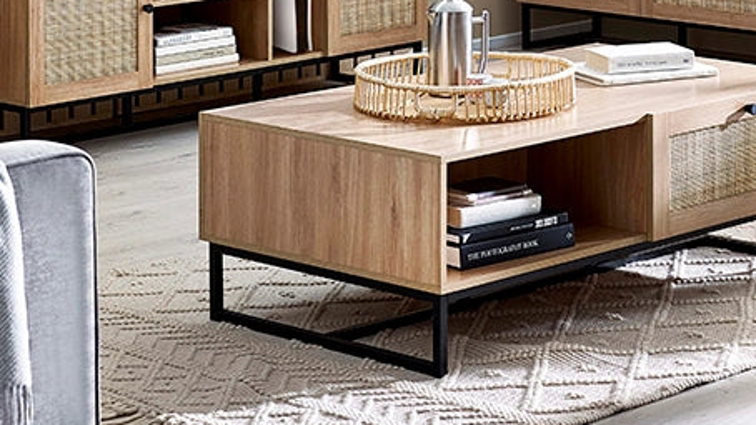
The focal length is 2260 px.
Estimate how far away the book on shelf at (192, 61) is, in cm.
635.9
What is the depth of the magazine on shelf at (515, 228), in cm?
422.7
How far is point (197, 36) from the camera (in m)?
6.36
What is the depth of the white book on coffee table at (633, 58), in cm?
481.6
